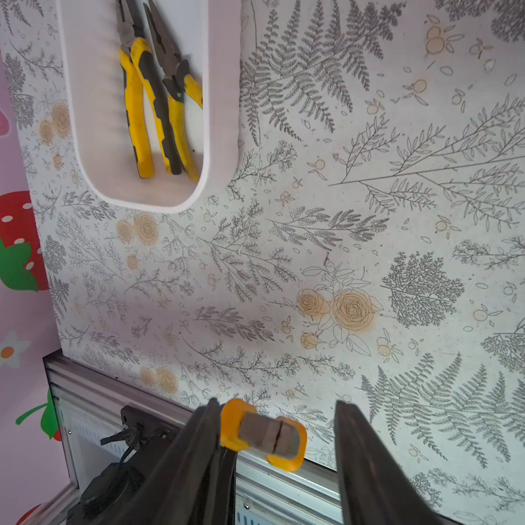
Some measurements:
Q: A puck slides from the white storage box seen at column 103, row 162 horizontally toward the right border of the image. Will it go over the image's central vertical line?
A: yes
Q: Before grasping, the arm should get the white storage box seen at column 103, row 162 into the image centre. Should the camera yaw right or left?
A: left
